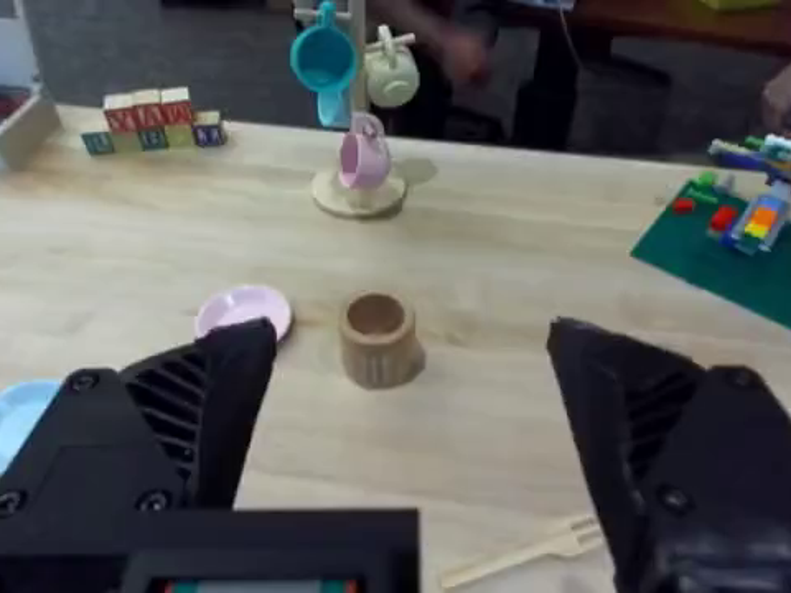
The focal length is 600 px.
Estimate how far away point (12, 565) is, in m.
0.102
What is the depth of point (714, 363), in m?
0.498
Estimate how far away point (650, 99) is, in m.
2.487
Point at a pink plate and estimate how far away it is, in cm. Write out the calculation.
Location: (246, 303)
Endpoints: (200, 310), (291, 313)
Apparent size = sqrt((291 - 200)^2 + (313 - 310)^2) = 91 px
Real size: about 7.8 cm
Distance = focal length * real size / apparent size = 600 * 7.8 / 91 = 51.4 cm
